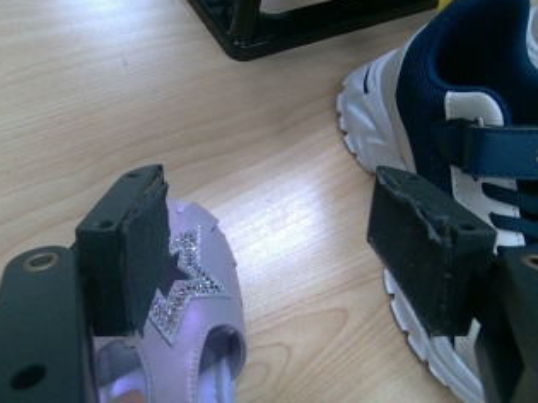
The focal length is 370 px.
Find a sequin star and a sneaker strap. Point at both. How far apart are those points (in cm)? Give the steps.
Sequin star: pixel (198, 287), depth ≈ 14.0 cm
Sneaker strap: pixel (506, 151), depth ≈ 14.6 cm
Difference across the image ≈ 13.2 cm
Depth difference = 14.6 - 14.0 = 0.6 cm
Total distance = √(difference across the image² + depth difference²) = √(13.2² + 0.6²) = 13.2 cm
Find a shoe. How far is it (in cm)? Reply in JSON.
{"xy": [455, 116], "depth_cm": 16.5}
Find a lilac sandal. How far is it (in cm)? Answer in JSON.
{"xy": [181, 364], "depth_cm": 11.9}
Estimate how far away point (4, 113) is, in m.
0.219
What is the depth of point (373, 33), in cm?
31.5
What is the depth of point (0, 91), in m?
0.226
